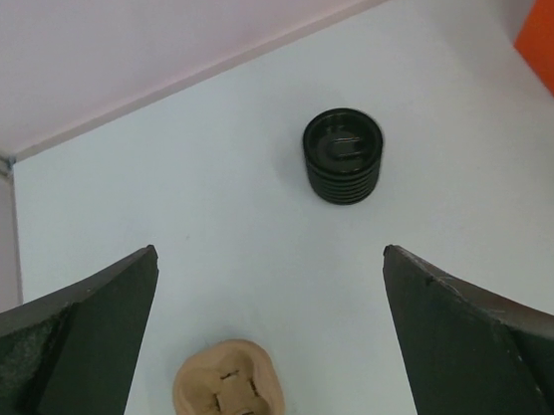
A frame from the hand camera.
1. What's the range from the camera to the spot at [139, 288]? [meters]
0.130
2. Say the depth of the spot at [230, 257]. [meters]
0.503
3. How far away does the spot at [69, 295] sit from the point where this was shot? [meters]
0.097
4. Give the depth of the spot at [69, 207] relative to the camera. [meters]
0.580
